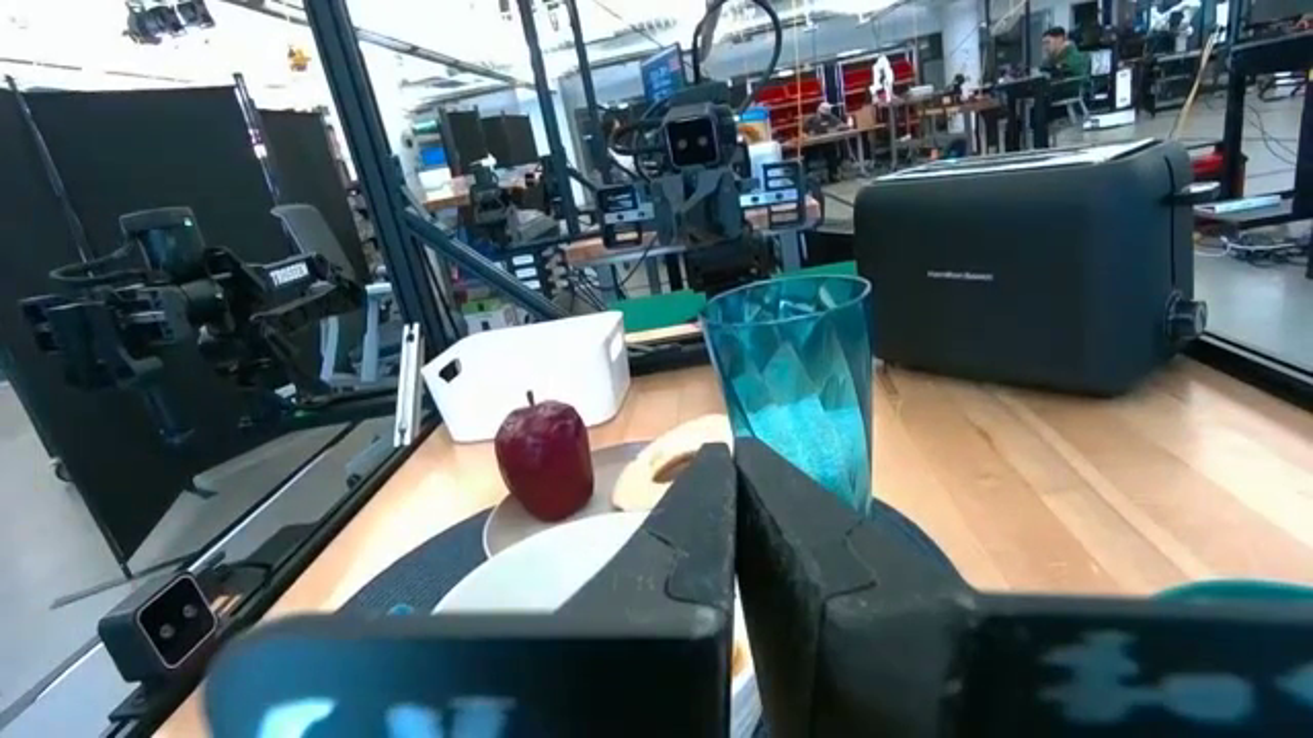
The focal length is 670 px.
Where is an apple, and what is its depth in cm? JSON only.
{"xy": [540, 443], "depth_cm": 46.7}
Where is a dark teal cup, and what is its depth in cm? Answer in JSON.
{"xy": [786, 326], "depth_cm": 31.1}
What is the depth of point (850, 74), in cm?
491.1
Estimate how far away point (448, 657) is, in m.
0.035
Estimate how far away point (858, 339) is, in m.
0.323
